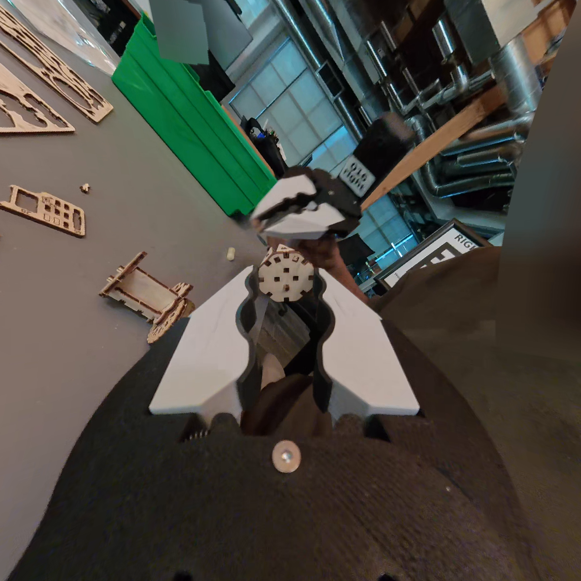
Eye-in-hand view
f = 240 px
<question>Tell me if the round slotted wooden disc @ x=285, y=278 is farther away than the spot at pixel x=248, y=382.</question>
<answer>Yep</answer>
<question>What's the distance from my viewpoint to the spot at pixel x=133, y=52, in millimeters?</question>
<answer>The camera is 359 mm from the spot at pixel x=133, y=52.</answer>
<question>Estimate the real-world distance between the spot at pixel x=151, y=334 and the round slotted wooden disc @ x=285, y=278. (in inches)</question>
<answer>~3.5 in</answer>
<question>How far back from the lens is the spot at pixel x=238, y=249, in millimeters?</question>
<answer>Around 389 mm.</answer>
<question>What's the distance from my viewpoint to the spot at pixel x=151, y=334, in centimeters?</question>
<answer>Around 15.0 cm.</answer>
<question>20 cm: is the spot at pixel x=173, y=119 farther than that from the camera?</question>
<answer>Yep</answer>
